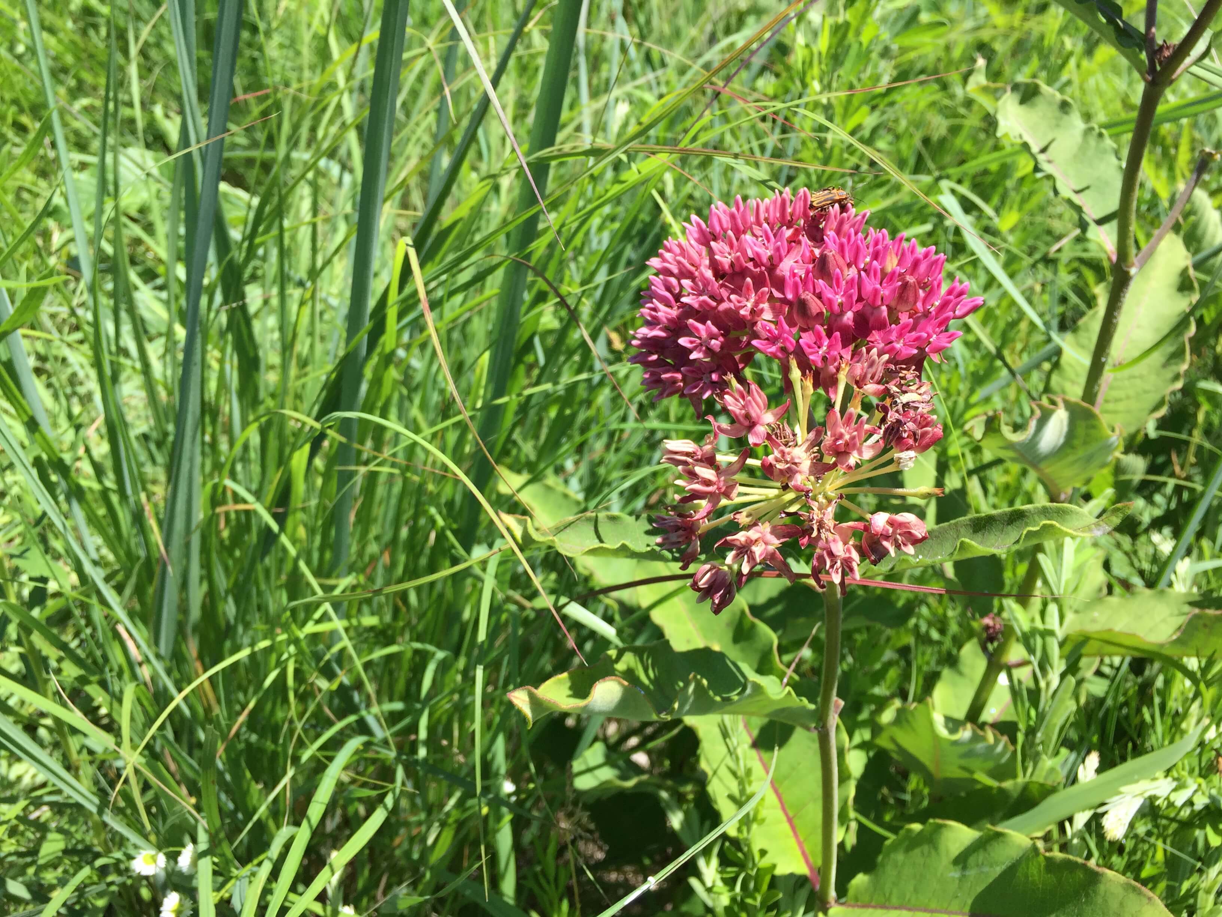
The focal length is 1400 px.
What is the depth value of the broad green leaf located at (665, 687)? Give it in centimetres.
~32 cm.
